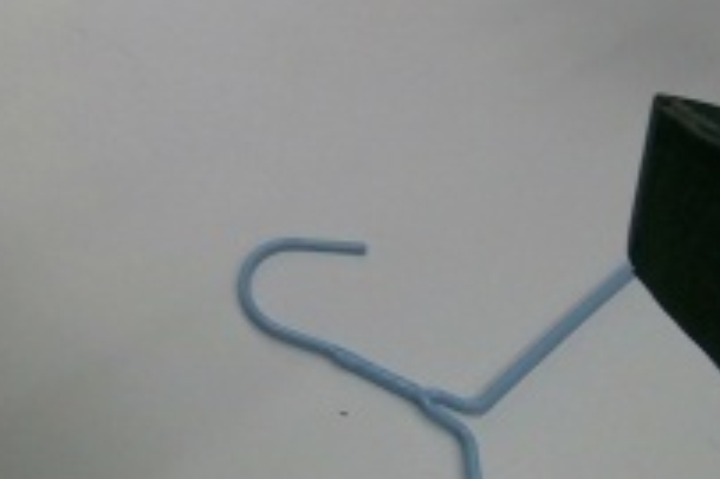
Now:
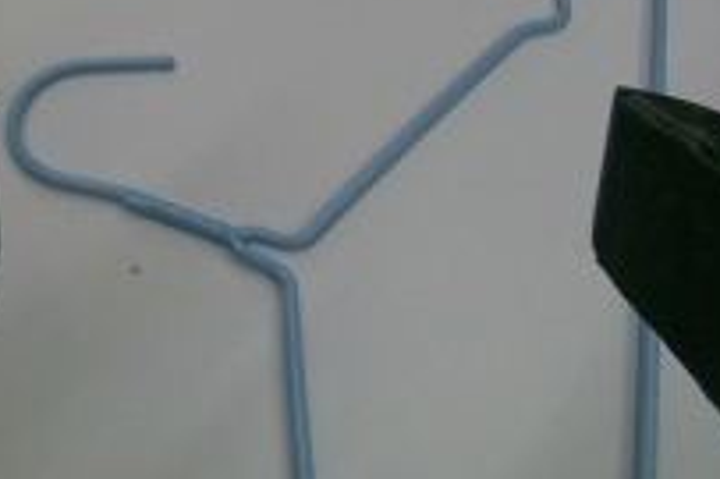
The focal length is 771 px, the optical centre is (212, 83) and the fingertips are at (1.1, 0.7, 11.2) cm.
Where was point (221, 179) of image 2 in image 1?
[409, 347]
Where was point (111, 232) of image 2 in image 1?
[323, 381]
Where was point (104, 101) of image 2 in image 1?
[312, 273]
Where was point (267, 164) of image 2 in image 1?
[446, 340]
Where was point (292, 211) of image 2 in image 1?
[469, 379]
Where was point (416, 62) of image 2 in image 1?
[566, 267]
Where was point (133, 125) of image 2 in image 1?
[336, 295]
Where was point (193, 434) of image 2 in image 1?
out of view
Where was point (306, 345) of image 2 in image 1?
out of view
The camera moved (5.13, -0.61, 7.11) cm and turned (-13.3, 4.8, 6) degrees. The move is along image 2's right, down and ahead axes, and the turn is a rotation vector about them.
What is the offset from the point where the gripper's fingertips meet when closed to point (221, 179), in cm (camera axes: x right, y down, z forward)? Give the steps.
In image 1: (409, 347)
Lens distortion: small
Corrected for the turn = (409, 347) rotated by (13.3, -4.8, -6) degrees = (350, 139)
Shift in x = 350 - 221 = 129 px
Pixels from centre = 350 - 212 = 138 px
Depth = (focal length * move right - pixels from centre * move ahead) / shift = (771 * 5.13 - 138 * 7.11) / 129 = (3955.23 - 981.18) / 129 = 2974.05 / 129 = 23.1 cm
Right of the camera = (x - centre x) * depth / focal length = (221 - 212) * 23.1 / 771 = 0.3 cm
Down from the camera = (y - centre y) * depth / focal length = (179 - 83) * 23.1 / 771 = 2.9 cm
Offset = (right, down, depth) - fingertips = (0.3, 2.9, 23.1) - (1.1, 0.7, 11.2) = (-0.8, 2.2, 11.9) cm
Between the fingers? no
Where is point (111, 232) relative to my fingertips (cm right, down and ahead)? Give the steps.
In image 1: (323, 381)
Lens distortion: small
Corrected for the turn = (323, 381) rotated by (13.3, -4.8, -6) degrees = (273, 179)
Shift in x = 273 - 111 = 162 px
Pixels from centre = 273 - 212 = 61 px
Depth = (focal length * move right - pixels from centre * move ahead) / shift = (771 * 5.13 - 61 * 7.11) / 162 = (3955.23 - 433.71) / 162 = 3521.52 / 162 = 21.7 cm
Right of the camera = (x - centre x) * depth / focal length = (111 - 212) * 21.7 / 771 = -2.8 cm
Down from the camera = (y - centre y) * depth / focal length = (232 - 83) * 21.7 / 771 = 4.2 cm
Offset = (right, down, depth) - fingertips = (-2.8, 4.2, 21.7) - (1.1, 0.7, 11.2) = (-3.9, 3.5, 10.5) cm
Between the fingers? no
